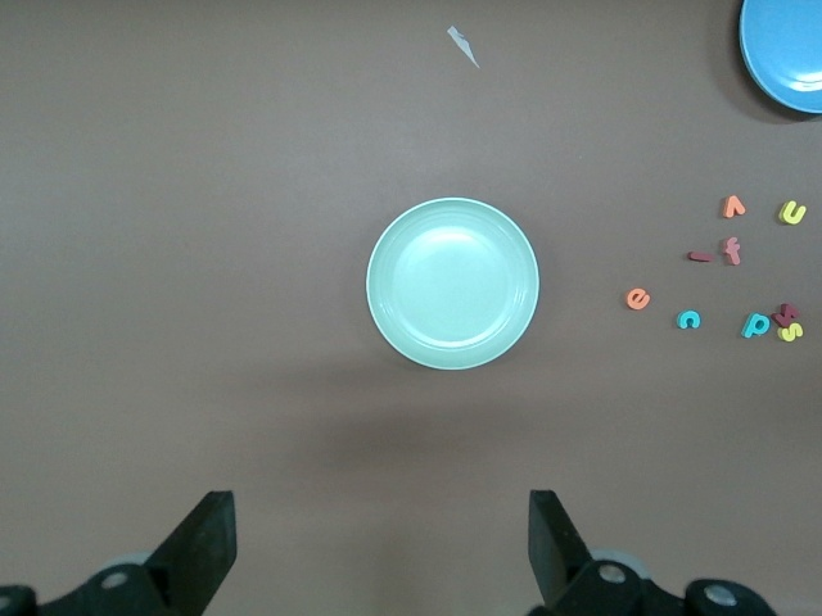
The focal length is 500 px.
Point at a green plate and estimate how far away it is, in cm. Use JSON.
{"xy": [452, 282], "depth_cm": 59.0}
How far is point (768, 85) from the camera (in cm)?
55.3
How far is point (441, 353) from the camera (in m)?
0.591
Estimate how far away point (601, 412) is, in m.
0.619
